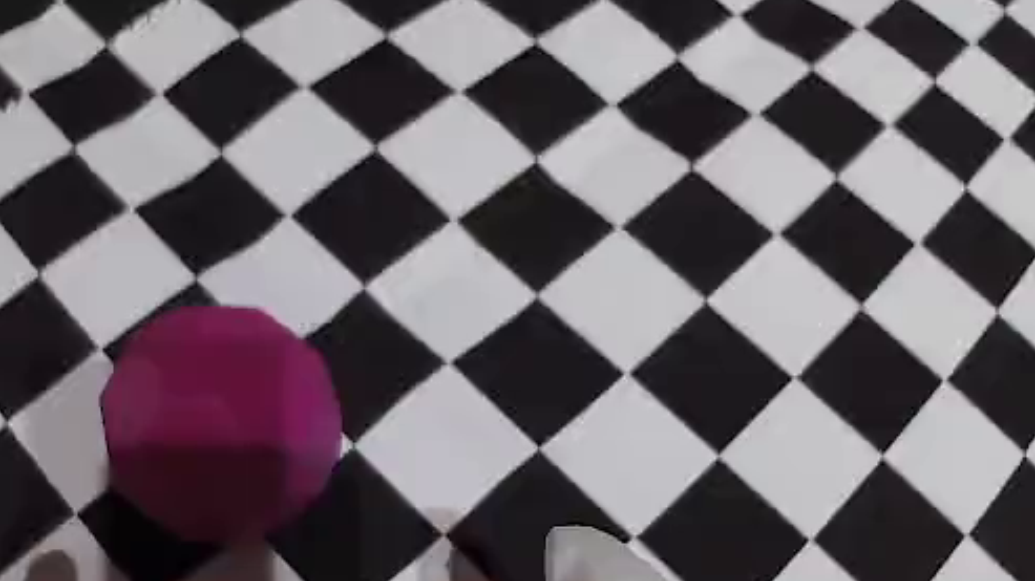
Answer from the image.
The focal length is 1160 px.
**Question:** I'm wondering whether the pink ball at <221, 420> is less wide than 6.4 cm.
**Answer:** yep

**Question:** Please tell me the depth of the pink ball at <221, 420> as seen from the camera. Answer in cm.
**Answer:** approximately 14 cm

